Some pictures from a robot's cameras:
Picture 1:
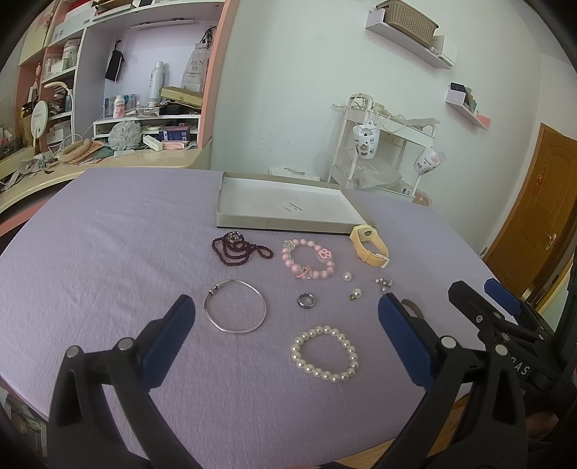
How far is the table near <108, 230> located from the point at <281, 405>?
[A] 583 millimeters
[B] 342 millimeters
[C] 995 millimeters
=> B
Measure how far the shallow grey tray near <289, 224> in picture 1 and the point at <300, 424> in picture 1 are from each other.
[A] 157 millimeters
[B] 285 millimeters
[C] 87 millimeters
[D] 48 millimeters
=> B
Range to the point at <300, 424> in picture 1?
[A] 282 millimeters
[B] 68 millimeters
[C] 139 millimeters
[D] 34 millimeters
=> C
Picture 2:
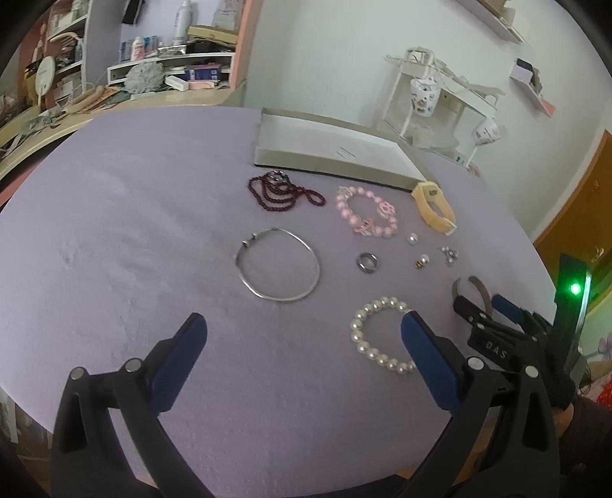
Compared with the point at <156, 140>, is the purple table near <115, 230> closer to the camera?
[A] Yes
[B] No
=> A
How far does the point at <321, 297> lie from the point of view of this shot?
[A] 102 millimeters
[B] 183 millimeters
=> B
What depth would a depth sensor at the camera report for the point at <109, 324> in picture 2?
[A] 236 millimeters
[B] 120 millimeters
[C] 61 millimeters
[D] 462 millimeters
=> B
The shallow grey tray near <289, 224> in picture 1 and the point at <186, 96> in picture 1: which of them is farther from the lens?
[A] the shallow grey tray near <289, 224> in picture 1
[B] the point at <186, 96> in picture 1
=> B
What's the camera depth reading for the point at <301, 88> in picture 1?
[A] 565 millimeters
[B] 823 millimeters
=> B
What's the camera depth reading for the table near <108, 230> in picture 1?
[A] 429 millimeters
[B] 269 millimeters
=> B
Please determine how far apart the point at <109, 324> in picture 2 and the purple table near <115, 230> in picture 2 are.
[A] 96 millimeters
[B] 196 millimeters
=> A
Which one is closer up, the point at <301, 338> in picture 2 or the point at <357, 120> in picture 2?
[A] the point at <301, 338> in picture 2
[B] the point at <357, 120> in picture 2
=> A
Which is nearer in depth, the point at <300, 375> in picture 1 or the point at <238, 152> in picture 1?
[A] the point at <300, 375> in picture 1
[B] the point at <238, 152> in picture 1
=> A
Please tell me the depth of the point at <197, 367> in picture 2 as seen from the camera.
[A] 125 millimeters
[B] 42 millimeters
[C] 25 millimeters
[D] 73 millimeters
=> A
